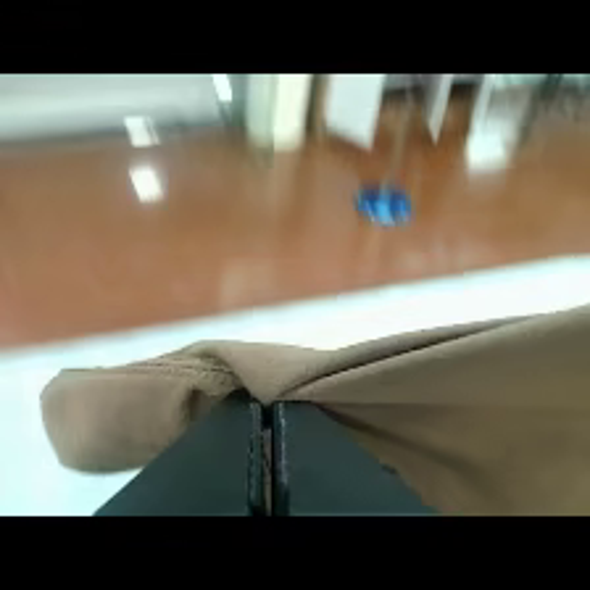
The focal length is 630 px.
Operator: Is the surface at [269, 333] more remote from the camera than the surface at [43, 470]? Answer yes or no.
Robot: Yes
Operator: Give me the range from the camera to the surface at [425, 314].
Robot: Roughly 35.4 inches from the viewpoint.
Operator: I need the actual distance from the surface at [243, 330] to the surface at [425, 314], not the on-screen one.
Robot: roughly 10.3 inches
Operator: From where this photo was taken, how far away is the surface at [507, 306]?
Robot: 36.6 inches from the camera.
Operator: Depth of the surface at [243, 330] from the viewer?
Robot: 33.3 inches, roughly.
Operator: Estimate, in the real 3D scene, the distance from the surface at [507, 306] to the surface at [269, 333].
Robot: approx 14.1 inches
